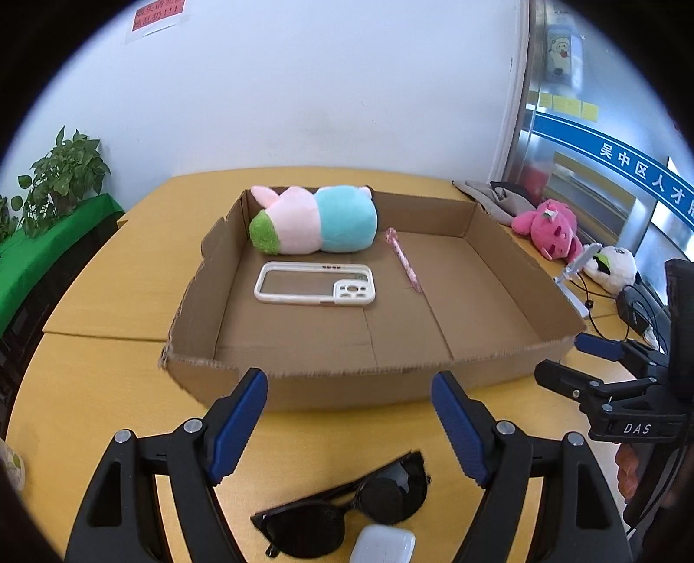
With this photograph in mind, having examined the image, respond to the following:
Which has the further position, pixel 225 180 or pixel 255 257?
pixel 225 180

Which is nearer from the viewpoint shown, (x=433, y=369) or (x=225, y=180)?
(x=433, y=369)

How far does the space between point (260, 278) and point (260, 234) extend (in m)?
0.064

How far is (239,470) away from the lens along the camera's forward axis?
17.5 cm

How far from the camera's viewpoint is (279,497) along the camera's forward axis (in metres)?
0.163

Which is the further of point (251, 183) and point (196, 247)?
point (251, 183)

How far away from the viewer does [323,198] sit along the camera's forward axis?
1.190ft

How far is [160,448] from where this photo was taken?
6.0cm

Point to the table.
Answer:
(108, 302)

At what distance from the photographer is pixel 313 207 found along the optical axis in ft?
1.164

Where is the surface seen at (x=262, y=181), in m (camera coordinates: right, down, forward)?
(-0.251, -0.348, 0.709)

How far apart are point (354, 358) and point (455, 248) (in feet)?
1.097

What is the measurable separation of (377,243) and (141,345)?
0.398 m

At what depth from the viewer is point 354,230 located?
370mm

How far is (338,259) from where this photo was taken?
40.4 cm

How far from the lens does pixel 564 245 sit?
1.611ft

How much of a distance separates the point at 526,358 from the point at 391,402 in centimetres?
14.1

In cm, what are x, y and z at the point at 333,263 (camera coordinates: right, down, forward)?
(-2.1, -5.2, 39.6)
